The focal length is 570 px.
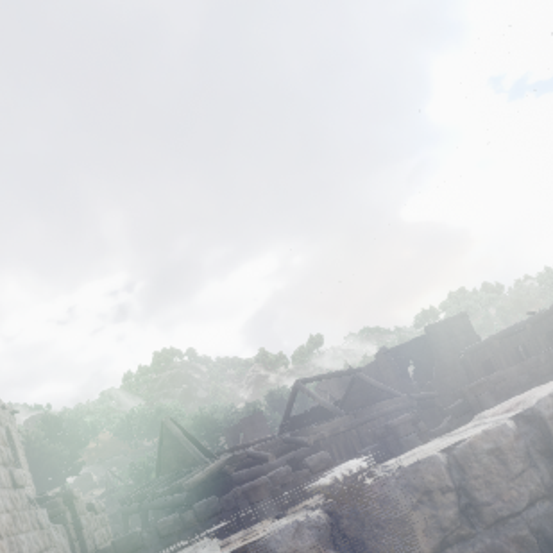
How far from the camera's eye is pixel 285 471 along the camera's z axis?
16320 millimetres

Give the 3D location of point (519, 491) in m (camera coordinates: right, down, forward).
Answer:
(1.25, 1.11, 2.87)

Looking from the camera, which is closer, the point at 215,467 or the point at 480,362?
the point at 215,467

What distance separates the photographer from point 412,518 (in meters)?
2.77

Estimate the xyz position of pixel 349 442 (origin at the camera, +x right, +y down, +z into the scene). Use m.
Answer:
(4.26, 9.66, 32.56)

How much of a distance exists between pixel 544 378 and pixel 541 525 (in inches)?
911

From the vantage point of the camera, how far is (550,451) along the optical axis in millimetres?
2964

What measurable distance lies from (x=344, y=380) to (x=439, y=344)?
1320 centimetres

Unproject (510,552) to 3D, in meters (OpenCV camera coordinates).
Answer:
(1.16, 1.37, 2.77)

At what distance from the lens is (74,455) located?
70.4 m

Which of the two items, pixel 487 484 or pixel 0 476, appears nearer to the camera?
pixel 487 484

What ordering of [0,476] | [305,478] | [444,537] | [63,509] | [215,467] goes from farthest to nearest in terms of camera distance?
[215,467] → [305,478] → [63,509] → [0,476] → [444,537]

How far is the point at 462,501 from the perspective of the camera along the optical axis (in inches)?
111

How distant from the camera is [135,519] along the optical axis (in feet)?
191

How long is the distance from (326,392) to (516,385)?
115 ft

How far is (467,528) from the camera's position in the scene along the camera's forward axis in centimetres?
279

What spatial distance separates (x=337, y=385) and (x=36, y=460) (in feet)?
121

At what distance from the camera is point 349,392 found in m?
40.9

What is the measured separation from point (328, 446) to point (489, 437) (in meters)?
30.3

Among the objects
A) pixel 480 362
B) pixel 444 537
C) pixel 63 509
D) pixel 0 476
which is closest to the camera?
pixel 444 537

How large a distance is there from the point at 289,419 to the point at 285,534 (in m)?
38.0

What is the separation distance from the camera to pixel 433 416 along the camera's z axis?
42698 millimetres
